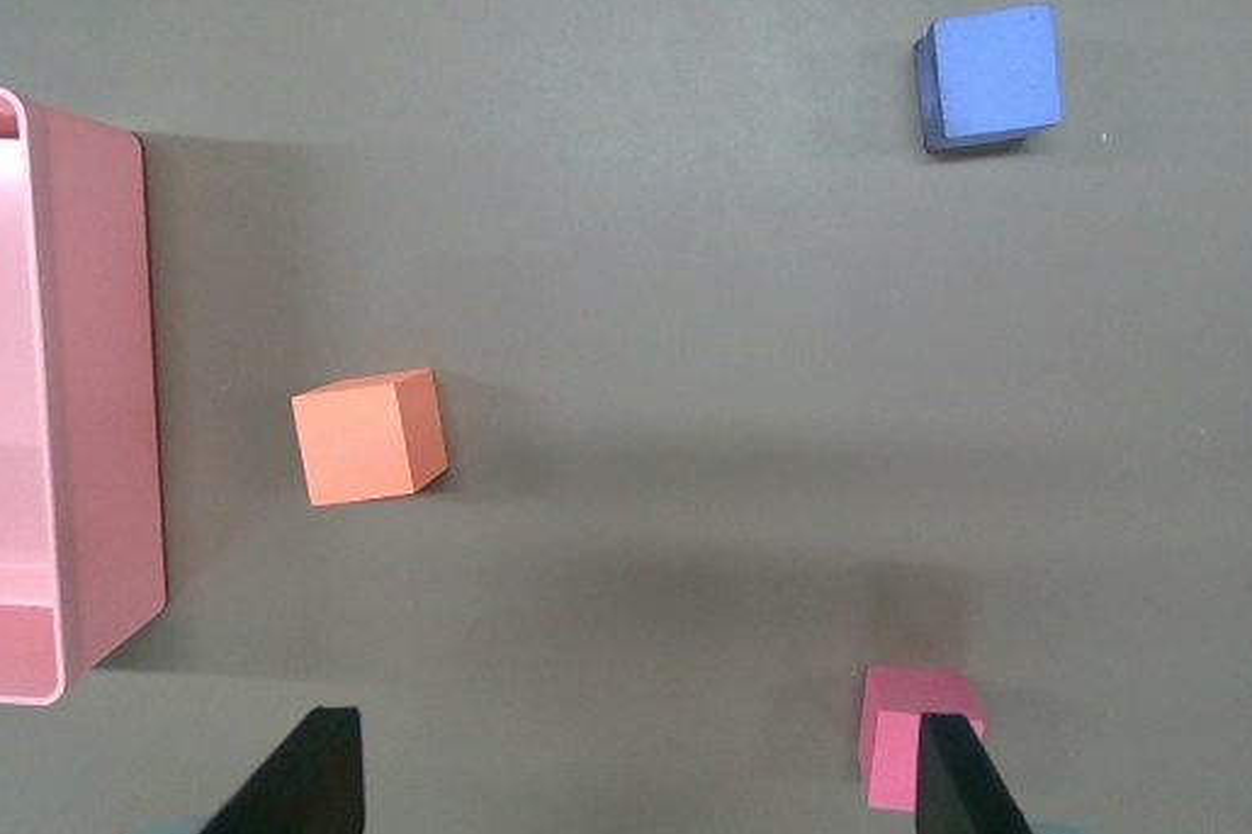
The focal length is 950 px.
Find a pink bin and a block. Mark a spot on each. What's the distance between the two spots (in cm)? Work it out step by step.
Pink bin: pixel (54, 514), depth: about 48.6 cm
Block: pixel (368, 434), depth: about 51.2 cm
Offset in the image plane: about 16.1 cm
Depth offset = 51.2 - 48.6 = 2.6 cm
Straight-line distance = sqrt(offset in the image plane^2 + depth offset^2) = sqrt(16.1^2 + 2.6^2) = 16.3 cm
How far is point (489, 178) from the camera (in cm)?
54.9
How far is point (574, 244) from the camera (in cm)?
55.2
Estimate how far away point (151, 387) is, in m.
0.575
